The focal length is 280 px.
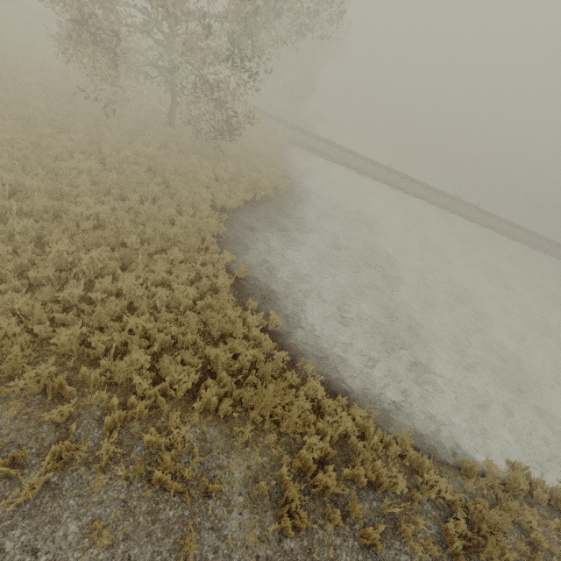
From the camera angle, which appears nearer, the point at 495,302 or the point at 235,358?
the point at 235,358

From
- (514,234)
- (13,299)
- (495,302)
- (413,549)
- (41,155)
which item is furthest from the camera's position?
(514,234)

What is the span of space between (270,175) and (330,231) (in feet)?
16.3

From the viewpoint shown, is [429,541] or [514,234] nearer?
[429,541]

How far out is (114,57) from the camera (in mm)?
10695

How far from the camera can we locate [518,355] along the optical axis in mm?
12852

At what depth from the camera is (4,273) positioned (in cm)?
629

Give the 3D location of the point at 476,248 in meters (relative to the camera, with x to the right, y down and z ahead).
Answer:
(17.24, -2.82, 24.69)

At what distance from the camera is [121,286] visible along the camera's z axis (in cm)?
709

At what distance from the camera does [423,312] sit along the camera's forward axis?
41.1 ft

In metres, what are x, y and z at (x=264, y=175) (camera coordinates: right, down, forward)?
(-0.94, -6.09, 16.31)

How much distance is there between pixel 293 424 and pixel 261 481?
4.13 ft

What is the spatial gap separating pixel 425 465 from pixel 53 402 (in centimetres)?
748

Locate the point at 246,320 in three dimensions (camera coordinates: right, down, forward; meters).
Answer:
(-0.92, 1.09, 7.65)

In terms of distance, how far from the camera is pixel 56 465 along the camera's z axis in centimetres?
406

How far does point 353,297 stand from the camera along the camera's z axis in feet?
36.9

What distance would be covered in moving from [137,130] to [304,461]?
1673cm

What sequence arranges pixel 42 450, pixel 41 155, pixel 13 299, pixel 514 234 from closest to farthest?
pixel 42 450 < pixel 13 299 < pixel 41 155 < pixel 514 234

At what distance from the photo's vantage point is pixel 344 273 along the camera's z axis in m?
12.3

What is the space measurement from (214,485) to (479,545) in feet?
17.9

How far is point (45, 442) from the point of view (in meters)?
4.38

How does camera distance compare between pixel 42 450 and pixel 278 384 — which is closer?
pixel 42 450
